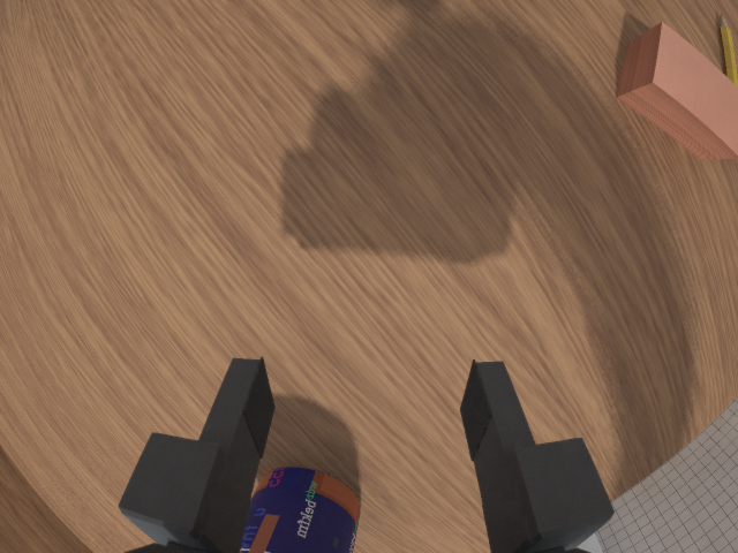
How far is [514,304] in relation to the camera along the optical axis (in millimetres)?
169

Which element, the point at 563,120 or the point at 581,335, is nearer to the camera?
the point at 563,120

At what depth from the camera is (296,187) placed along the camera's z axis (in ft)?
0.553

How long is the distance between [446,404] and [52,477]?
52.7cm

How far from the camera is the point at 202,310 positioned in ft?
0.626

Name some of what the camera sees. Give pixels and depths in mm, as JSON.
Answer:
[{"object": "block", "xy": [680, 93], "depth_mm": 102}]

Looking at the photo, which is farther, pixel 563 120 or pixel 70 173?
pixel 70 173

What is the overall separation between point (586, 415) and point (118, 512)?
47.1cm

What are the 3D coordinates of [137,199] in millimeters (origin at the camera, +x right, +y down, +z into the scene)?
(-140, -46, 180)

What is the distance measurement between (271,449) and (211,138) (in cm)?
19.3

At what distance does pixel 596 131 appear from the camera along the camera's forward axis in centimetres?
14.4

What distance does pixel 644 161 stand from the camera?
0.469 ft

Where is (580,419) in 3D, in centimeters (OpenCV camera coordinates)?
(13.0, 8.9, 18.0)

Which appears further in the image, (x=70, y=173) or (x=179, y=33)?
(x=70, y=173)

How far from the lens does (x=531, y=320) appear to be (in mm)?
170

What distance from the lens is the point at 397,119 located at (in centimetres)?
15.6

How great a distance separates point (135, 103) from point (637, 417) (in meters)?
0.377

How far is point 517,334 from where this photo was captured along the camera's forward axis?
0.173 m
